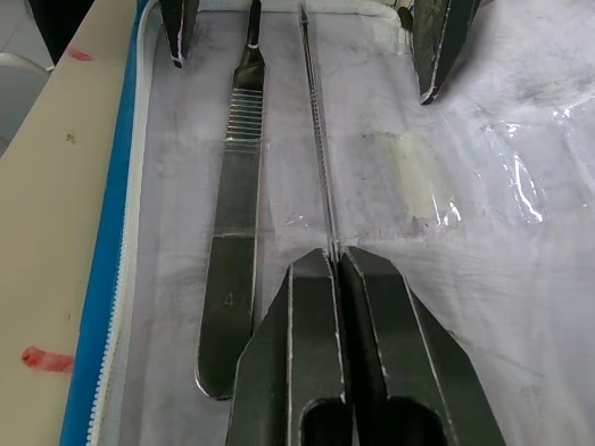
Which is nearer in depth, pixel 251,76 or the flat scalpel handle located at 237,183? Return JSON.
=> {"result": "flat scalpel handle located at 237,183"}
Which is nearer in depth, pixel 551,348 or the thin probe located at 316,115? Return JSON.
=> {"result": "pixel 551,348"}
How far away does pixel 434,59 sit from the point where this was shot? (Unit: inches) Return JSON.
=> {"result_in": 5.1}
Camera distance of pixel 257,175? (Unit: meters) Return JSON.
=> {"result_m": 0.116}
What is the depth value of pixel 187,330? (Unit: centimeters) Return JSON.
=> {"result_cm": 9.2}
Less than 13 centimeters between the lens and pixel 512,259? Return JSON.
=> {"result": true}
